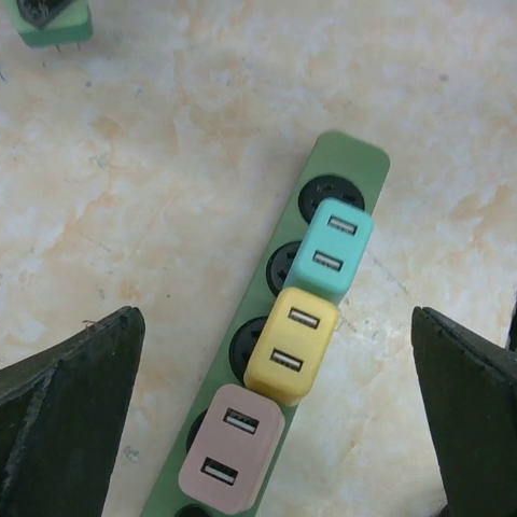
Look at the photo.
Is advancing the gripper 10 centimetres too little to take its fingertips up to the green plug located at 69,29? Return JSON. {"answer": true}
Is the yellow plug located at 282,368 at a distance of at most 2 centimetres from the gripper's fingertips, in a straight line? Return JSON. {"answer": false}
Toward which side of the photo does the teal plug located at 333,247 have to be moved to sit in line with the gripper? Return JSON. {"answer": "left"}
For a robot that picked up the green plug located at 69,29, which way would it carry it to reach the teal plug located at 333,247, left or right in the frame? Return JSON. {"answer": "right"}
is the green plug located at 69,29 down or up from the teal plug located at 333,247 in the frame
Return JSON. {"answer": "up"}
